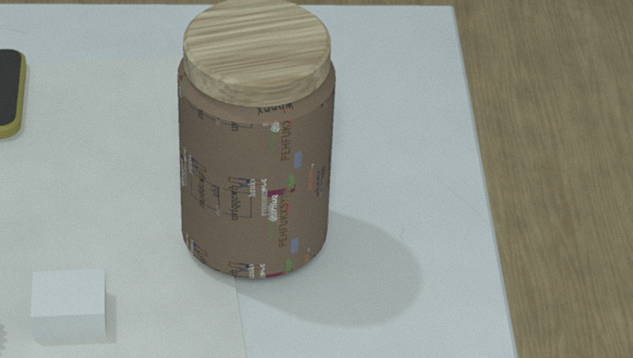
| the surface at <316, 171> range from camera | 715 millimeters. |
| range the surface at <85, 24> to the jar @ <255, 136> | 247 millimeters. |
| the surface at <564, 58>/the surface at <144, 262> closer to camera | The surface at <144, 262>. |
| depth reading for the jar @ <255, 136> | 684 millimeters. |
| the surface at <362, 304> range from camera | 741 millimeters. |
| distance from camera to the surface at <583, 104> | 2358 millimeters. |
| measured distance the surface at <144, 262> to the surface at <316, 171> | 99 millimeters. |
